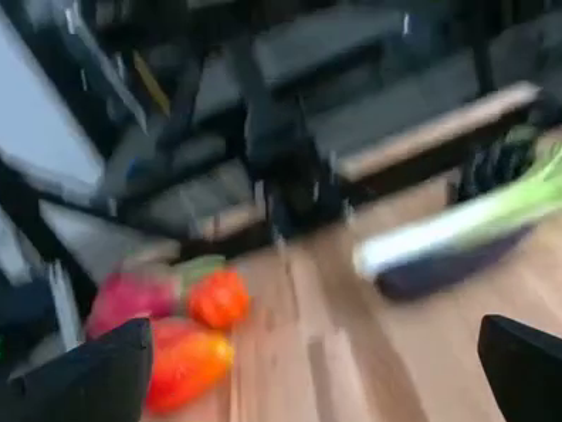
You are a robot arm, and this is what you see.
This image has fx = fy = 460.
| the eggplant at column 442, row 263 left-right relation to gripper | Right |
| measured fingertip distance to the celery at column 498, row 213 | 0.437 m |
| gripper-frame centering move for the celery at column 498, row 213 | Right: 0.219 m and down: 0.072 m |
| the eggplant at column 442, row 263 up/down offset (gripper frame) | Down: 0.115 m |
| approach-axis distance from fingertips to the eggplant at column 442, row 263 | 0.337 m |
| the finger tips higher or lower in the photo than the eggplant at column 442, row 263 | Lower |
